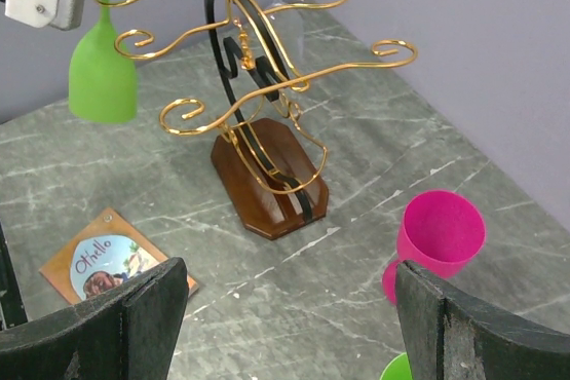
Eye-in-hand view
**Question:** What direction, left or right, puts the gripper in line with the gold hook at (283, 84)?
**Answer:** The gold hook at (283, 84) is positioned to the gripper's left.

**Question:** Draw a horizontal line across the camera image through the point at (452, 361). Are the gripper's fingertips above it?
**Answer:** Yes.

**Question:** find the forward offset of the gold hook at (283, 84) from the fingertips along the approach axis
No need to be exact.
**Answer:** Only counting the approach direction, the gold hook at (283, 84) is forward of the fingertip plane by 23 cm.

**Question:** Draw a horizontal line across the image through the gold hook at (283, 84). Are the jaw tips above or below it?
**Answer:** The jaw tips appear below the gold hook at (283, 84) in the image.

